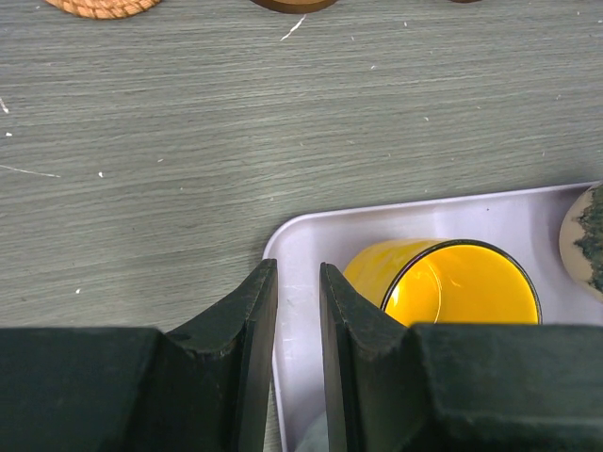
Could you estimate how far the tray seen at (520, 221) is from the fingertips of the gripper? Estimated at 8.5 inches.
Operator check: the yellow cup seen at (424, 282) left or right of TCP? Hmm, right.
How far ahead of the fingertips is the yellow cup seen at (424, 282), measured along the gripper's pointing direction? That'd be 2.0 inches.
